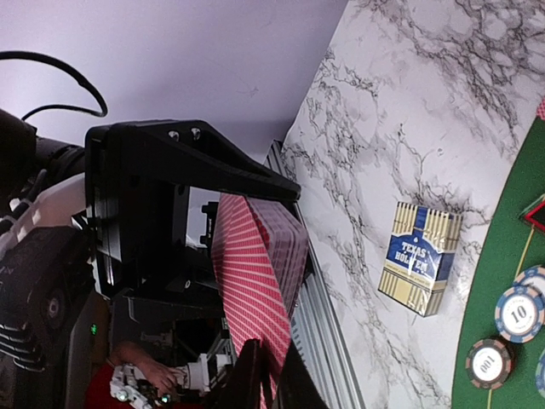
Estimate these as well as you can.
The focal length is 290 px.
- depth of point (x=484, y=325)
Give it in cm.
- About 16.8 cm
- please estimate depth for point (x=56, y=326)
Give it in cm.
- About 8.0 cm
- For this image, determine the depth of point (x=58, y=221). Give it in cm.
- About 10.9 cm
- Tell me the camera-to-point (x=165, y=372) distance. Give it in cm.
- About 80.0 cm
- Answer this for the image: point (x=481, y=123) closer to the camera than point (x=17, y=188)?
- No
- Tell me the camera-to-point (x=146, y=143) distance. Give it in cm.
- About 11.5 cm
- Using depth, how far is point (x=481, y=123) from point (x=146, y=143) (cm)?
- About 24.7 cm
